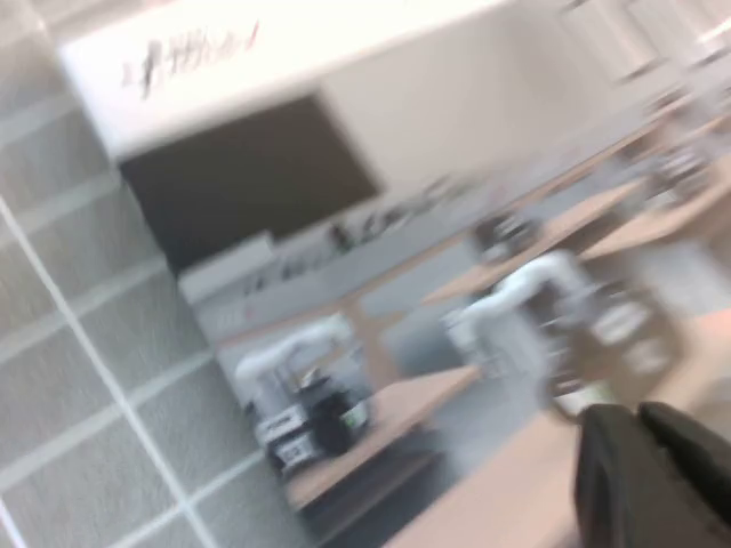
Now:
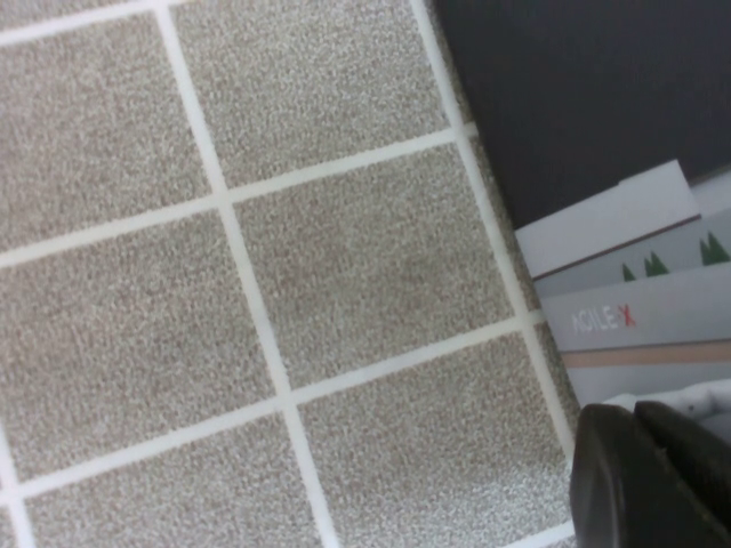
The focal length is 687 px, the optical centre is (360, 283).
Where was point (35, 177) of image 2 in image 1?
out of view
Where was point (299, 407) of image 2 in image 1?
[135, 410]
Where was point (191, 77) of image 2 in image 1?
[47, 264]
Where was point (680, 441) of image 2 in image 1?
on the gripper
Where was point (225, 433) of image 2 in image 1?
[99, 432]
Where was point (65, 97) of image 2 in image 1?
out of view
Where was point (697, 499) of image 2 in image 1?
on the gripper
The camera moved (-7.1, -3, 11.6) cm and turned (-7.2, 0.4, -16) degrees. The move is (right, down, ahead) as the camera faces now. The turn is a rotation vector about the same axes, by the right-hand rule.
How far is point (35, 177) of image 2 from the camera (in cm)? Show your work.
Match in image 1: out of view, so can't triangulate
Depth ≈ 11.6 cm
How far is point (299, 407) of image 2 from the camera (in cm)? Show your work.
Match in image 1: (135, 410)
Lens distortion: small
Corrected for the turn = (135, 410) rotated by (7.2, -0.4, 16) degrees = (118, 257)
Parallax in x = 118 − 299 = -181 px
Pixels from centre = 118 − 360 = -242 px
Depth = (focal length × move right − pixels from centre × move ahead) / parallax = (687 × (-7.1) − (-242) × 11.6) / (-181) = (-4877.7 − (-2807.2)) / (-181) = -2070.5 / (-181) = 11.4 cm
